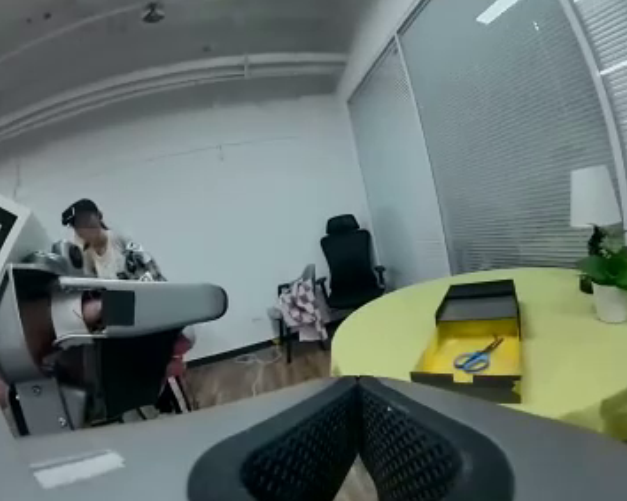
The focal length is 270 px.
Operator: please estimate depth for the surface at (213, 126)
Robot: 266 cm.
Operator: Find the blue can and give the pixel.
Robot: I can't tell, because I don't see any blue can.
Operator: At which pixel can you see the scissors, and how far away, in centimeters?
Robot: (475, 354), 49 cm
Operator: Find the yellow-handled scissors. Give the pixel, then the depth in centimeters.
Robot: I'd need a view that shows the yellow-handled scissors, and this one doesn't.
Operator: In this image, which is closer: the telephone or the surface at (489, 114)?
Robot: I can't spot any telephone.
